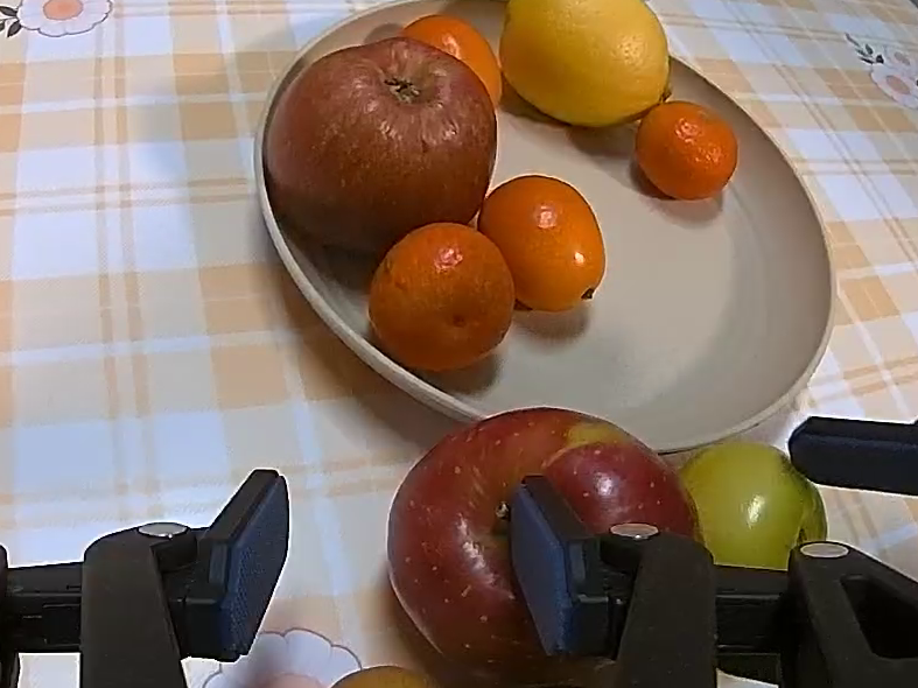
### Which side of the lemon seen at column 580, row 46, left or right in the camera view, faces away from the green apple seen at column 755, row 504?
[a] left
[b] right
[a]

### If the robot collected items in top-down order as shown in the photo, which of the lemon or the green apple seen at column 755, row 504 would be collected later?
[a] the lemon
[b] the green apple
[b]

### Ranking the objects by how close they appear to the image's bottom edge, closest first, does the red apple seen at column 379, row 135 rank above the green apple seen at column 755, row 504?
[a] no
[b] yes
[a]

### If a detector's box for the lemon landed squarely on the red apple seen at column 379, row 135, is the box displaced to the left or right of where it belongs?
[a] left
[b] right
[a]

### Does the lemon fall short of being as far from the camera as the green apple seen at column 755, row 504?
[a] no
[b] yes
[a]

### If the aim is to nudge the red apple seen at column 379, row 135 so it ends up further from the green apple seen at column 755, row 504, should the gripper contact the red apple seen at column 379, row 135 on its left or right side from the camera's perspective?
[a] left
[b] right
[b]

